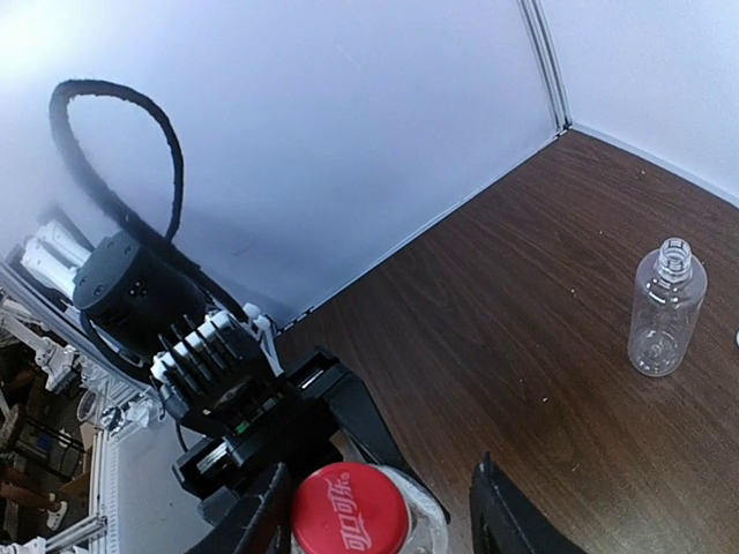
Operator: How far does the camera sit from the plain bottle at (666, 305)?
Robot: 0.261 m
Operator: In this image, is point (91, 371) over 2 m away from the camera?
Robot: No
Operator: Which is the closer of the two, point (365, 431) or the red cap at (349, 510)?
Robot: The red cap at (349, 510)
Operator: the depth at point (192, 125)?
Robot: 0.484 m
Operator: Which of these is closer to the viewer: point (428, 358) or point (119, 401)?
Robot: Point (428, 358)
